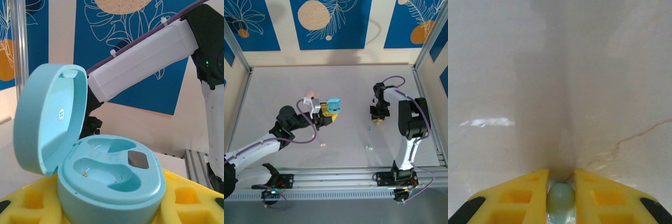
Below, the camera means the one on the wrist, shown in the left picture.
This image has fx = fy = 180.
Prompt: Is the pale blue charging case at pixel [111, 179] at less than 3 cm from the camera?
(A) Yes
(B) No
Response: (B) No

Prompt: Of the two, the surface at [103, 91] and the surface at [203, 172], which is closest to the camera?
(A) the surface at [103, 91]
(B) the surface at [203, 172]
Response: (A) the surface at [103, 91]

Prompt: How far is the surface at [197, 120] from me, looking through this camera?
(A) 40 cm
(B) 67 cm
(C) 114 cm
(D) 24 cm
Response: (B) 67 cm

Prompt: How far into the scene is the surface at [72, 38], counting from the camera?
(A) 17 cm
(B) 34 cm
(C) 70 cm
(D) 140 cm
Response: (C) 70 cm

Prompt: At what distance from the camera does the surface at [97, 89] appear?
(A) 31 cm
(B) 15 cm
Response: (A) 31 cm

